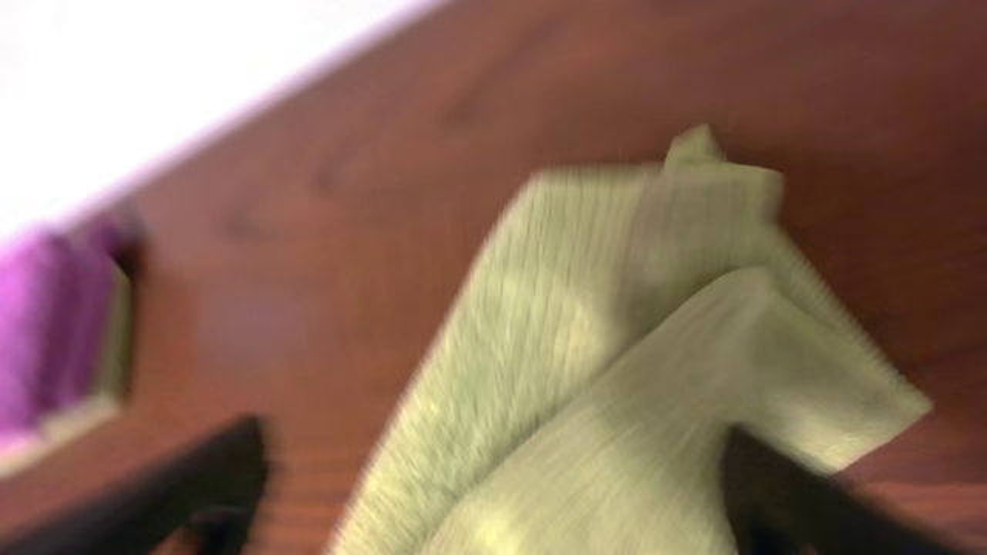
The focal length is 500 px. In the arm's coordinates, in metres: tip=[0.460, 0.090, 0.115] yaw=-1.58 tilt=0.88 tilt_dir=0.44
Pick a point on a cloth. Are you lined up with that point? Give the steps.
Cloth: at (650, 326)
Going straight down, the gripper lands at: (627, 456)
Error right in the picture ≈ 0.013 m
Error up in the picture ≈ 0.050 m
Picture right, in the arm's axes = (cos(yaw), sin(yaw)) = (cos(-1.58), sin(-1.58)) = (-0.009, -1.000)
Picture up, in the arm's axes = (-sin(yaw), cos(yaw)) = (1.000, -0.009)
Move = error right × picture right + error up × picture up = 0.013 × (-0.009, -1.000) + 0.050 × (1.000, -0.009) = (0.050, -0.013) m
Goal = tip + move = (0.460, 0.090) + (0.050, -0.013) = (0.510, 0.077) m
Length of the move = √(0.050² + (-0.013)²) = 0.052 m
Lined up (within 0.02 m)? 0.052 ≥ 0.02, so no
